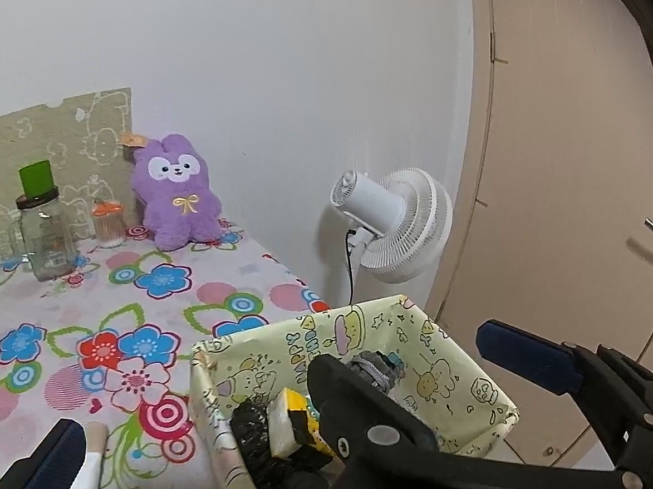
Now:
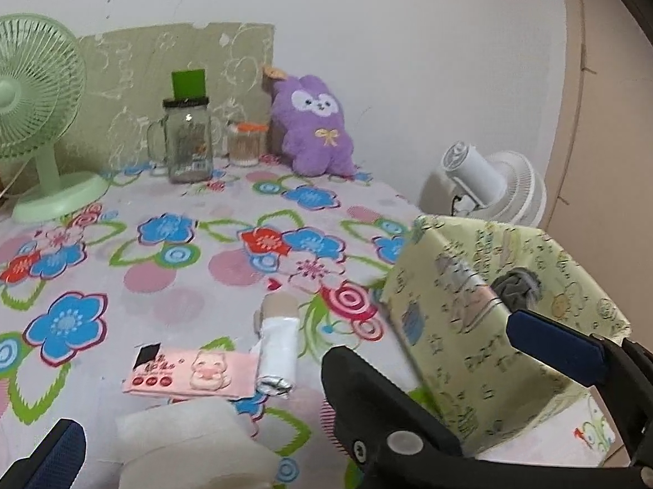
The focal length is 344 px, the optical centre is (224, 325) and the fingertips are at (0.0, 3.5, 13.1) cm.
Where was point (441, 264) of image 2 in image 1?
[204, 408]
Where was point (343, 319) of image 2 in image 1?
[155, 440]
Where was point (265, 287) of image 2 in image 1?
[87, 410]
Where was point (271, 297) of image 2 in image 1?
[87, 425]
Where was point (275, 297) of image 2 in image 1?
[88, 426]
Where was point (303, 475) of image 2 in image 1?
out of view
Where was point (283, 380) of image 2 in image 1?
out of view
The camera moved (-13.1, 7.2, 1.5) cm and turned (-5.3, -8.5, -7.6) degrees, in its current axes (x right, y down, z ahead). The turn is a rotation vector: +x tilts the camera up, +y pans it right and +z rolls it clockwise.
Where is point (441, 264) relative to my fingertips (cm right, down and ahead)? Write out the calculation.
Match in image 1: (204, 408)
Lens distortion: too large to triangulate
Depth ≈ 19.2 cm
Right of the camera ≈ 14.3 cm
Down from the camera ≈ -4.0 cm
From the fingertips = (right, down, depth) − fingertips = (14.3, -4.0, 19.2) − (0.0, 3.5, 13.1) = (14.3, -7.5, 6.1) cm
Between the fingers? no
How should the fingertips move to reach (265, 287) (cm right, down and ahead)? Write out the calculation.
Match in image 1: (87, 410)
Lens distortion: too large to triangulate
Depth ≈ 31.6 cm
Right of the camera = (x − centre x) × depth / focal length = (265 − 224) × 31.6 / 344 = 3.8 cm
Down from the camera = (y − centre y) × depth / focal length = (287 − 325) × 31.6 / 344 = -3.5 cm
From the fingertips = (right, down, depth) − fingertips = (3.8, -3.5, 31.6) − (0.0, 3.5, 13.1) = (3.8, -7.0, 18.5) cm
Between the fingers? no
